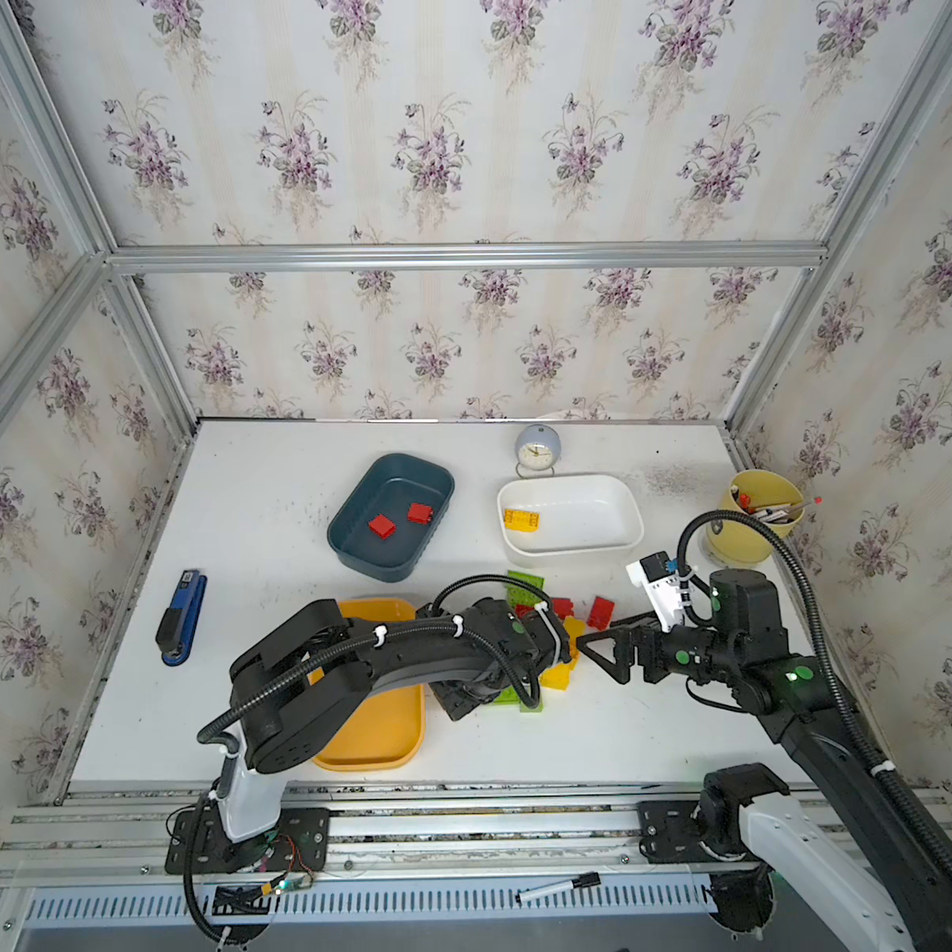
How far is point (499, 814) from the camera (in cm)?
76.8
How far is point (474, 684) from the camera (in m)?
0.691
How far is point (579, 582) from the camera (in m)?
0.980
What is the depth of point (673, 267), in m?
1.047
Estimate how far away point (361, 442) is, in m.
1.231
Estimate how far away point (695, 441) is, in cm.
123.4
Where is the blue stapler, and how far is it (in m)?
(175, 634), 0.885 m
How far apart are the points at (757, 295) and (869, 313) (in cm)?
19.3
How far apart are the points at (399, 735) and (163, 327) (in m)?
0.876
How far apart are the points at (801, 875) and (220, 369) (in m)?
1.197
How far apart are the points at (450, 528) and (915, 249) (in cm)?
81.9
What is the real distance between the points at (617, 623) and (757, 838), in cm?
27.5
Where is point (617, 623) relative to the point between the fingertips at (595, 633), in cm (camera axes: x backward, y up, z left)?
-2.8, 0.7, -3.8
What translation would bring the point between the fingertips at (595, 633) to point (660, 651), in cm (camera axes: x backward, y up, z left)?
8.9, 0.2, -5.4
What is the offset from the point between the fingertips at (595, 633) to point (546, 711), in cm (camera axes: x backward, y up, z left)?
-8.7, -13.8, 5.1
